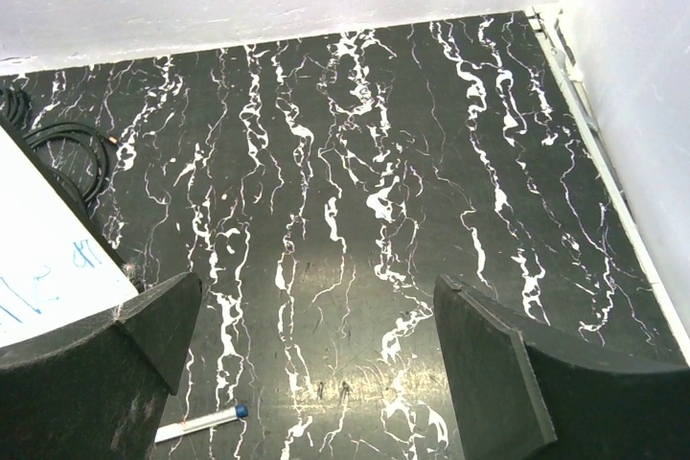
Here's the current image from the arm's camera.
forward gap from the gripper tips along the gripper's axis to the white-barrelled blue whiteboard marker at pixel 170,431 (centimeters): 1.7
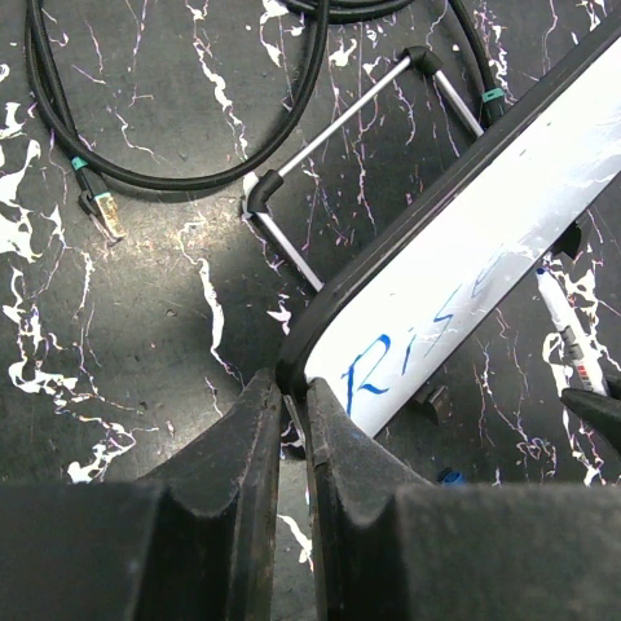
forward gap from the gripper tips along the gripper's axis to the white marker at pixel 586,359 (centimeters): 7.6
